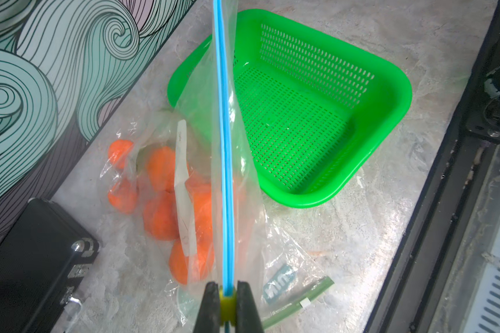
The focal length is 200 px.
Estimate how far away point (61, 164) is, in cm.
54.7
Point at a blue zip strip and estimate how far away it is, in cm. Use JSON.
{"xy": [229, 290], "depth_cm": 8.5}
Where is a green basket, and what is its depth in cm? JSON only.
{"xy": [324, 97], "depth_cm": 40.1}
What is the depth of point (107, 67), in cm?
54.1
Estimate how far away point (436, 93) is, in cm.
36.0
